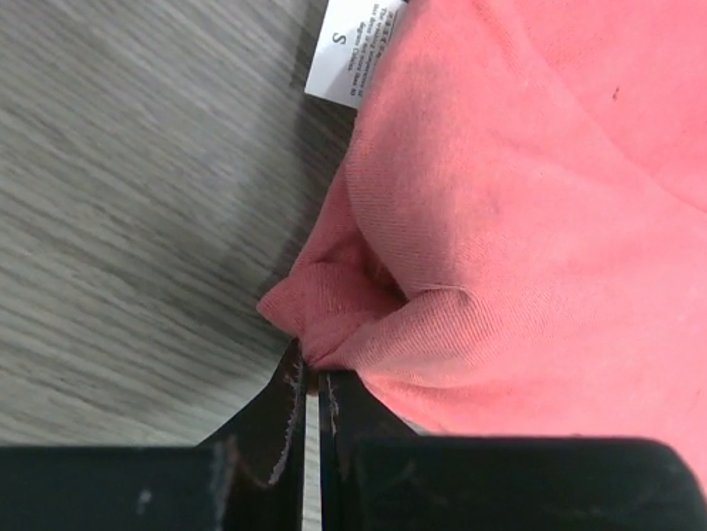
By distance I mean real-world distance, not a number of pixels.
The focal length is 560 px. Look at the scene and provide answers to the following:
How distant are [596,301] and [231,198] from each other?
0.375 ft

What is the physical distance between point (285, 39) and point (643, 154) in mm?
124

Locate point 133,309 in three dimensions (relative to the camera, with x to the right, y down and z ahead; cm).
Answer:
(-5.2, 1.0, 12.8)

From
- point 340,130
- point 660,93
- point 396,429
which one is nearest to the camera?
point 396,429

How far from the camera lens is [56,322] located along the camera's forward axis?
0.12m

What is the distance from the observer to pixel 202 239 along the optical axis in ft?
0.43

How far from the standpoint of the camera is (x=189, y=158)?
126 mm

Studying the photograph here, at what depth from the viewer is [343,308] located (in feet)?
0.45

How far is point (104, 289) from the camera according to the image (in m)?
0.12

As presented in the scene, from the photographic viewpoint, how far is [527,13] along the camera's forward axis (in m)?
0.15

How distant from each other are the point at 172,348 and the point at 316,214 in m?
0.05

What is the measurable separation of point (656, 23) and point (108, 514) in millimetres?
201

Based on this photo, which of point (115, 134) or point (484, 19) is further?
point (484, 19)

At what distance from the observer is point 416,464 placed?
3.3 cm

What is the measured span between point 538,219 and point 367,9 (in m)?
0.07

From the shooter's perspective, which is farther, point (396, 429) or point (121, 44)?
point (121, 44)

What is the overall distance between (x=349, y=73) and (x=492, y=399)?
101 millimetres

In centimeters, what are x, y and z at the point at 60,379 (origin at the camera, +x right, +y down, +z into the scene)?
(-6.8, 2.6, 12.4)

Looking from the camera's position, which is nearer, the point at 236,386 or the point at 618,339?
the point at 236,386

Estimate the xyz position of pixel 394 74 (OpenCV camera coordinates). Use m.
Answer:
(0.010, -0.045, 0.135)

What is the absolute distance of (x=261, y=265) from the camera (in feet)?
0.46

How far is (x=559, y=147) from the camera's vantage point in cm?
16.6

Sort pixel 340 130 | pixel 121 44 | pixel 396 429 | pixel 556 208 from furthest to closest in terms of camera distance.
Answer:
pixel 556 208, pixel 340 130, pixel 121 44, pixel 396 429
